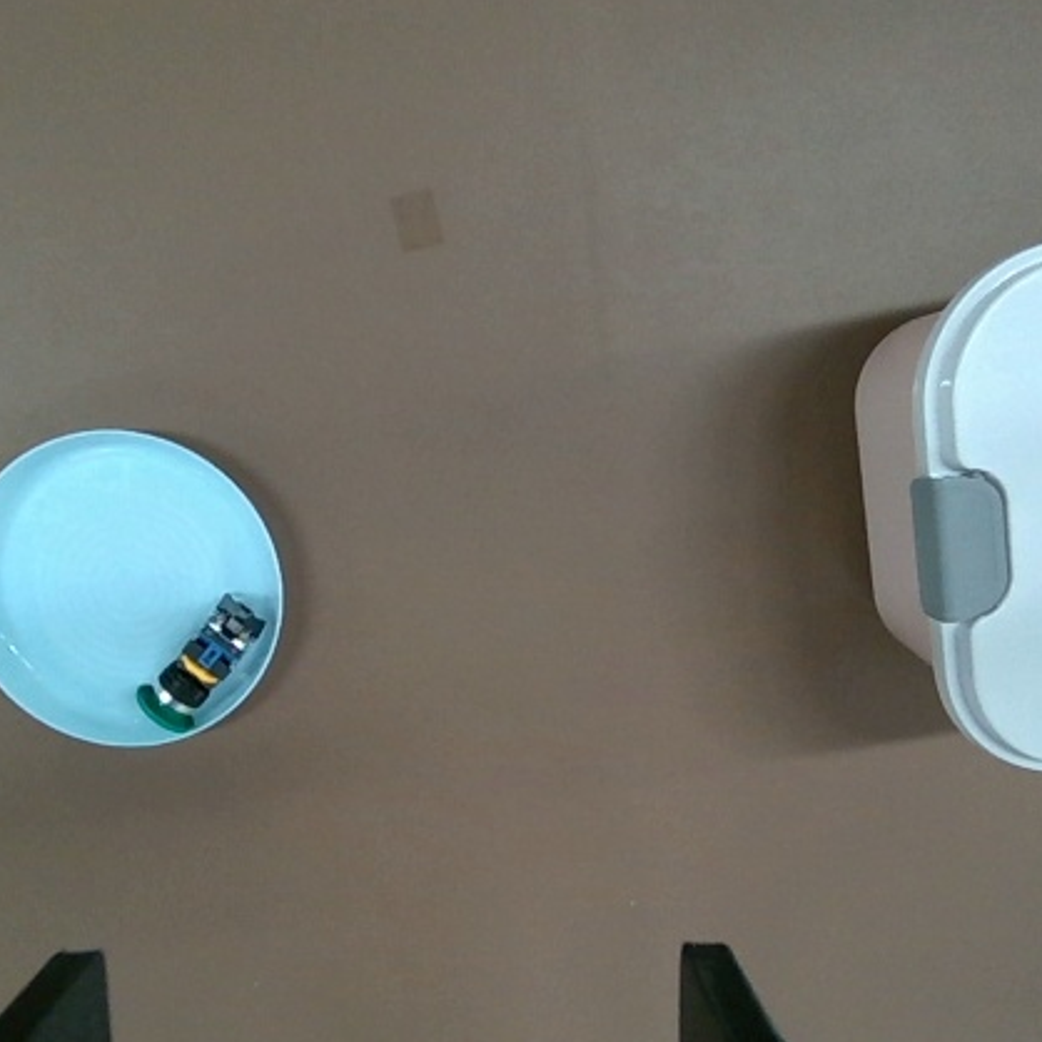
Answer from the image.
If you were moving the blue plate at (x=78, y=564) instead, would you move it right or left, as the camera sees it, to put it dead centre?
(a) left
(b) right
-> (b)
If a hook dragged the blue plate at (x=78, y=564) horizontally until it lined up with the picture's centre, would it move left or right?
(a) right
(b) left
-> (a)
